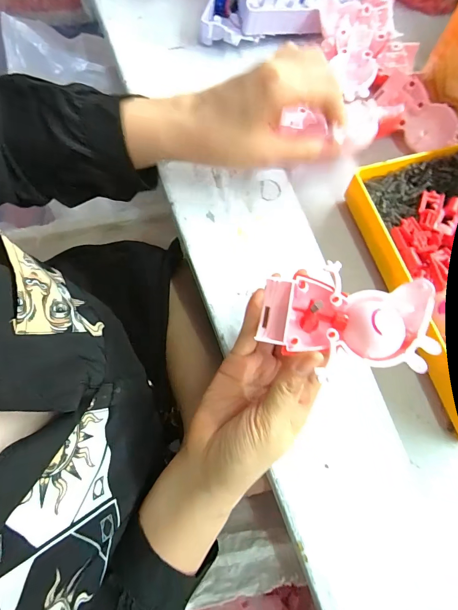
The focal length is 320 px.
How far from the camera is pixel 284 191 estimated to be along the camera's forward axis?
317 millimetres

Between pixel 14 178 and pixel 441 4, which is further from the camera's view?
pixel 441 4

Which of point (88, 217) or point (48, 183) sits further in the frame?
point (88, 217)

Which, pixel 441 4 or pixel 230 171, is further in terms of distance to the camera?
pixel 441 4

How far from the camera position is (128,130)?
0.862 feet

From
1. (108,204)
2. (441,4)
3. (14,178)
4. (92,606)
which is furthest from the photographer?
(108,204)

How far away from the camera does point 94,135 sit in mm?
271

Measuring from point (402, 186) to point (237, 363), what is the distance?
0.727 feet

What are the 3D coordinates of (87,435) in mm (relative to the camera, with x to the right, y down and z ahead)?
(-104, 96, 233)

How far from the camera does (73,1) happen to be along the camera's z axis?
3.022 ft

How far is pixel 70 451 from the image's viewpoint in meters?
0.21

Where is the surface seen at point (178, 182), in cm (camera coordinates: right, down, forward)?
(-5.0, -12.1, 31.3)

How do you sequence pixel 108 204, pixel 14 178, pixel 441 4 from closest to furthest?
pixel 14 178 < pixel 441 4 < pixel 108 204

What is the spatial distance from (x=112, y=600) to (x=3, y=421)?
0.15m

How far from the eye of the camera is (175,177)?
31.5 centimetres

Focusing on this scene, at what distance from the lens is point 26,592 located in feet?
0.54

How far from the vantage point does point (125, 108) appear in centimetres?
26.2

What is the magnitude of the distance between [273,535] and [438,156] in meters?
0.40

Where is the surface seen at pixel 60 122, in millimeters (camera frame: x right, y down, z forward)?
(-140, -153, 264)

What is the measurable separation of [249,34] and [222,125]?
0.20 meters

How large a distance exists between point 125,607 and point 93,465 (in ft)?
0.32

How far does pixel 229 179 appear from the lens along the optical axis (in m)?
0.32

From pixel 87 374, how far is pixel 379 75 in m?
0.41
